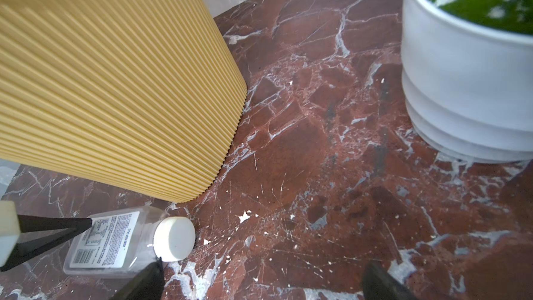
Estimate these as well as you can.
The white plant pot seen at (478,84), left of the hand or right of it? right
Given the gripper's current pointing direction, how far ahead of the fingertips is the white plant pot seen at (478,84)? 29 mm
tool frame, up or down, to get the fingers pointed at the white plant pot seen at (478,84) up
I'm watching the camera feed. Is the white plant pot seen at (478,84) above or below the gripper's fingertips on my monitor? above
